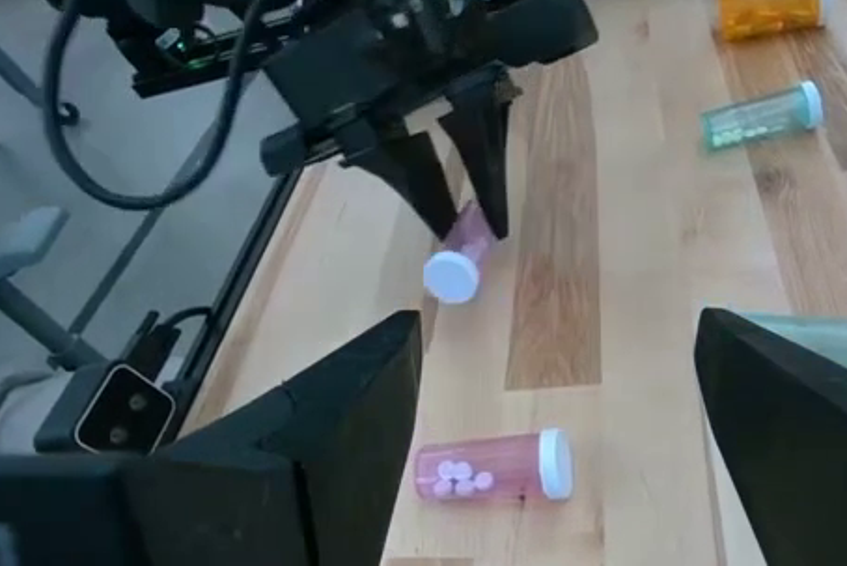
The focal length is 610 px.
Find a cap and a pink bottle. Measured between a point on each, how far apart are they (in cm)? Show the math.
Cap: pixel (555, 441), depth: about 23.9 cm
Pink bottle: pixel (517, 466), depth: about 24.6 cm
Gap in the image plane: about 1.9 cm
Depth gap = 24.6 - 23.9 = 0.7 cm
Straight-line distance = sqrt(gap in the image plane^2 + depth gap^2) = sqrt(1.9^2 + 0.7^2) = 2.0 cm
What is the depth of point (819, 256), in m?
0.288
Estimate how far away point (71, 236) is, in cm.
222.6
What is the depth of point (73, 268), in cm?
206.9
